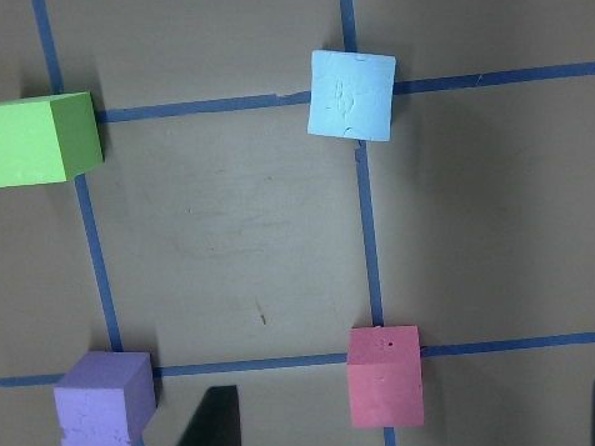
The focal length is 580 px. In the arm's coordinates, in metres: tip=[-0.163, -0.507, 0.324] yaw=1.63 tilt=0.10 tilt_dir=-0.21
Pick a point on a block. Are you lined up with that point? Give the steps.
Block: at (34, 140)
Where the gripper would land: (394, 174)
Error right in the picture ≈ -0.260 m
Error up in the picture ≈ 0.042 m
Picture right, in the arm's axes = (cos(yaw), sin(yaw)) = (cos(1.63), sin(1.63)) = (-0.059, 0.998)
Picture up, in the arm's axes = (-sin(yaw), cos(yaw)) = (-0.998, -0.059)
Move = error right × picture right + error up × picture up = -0.260 × (-0.059, 0.998) + 0.042 × (-0.998, -0.059) = (-0.027, -0.262) m
Goal = tip + move = (-0.163, -0.507) + (-0.027, -0.262) = (-0.190, -0.769) m
Distance to move = √((-0.027)² + (-0.262)²) = 0.263 m
Lined up (within 0.02 m)? 0.263 ≥ 0.02, so no
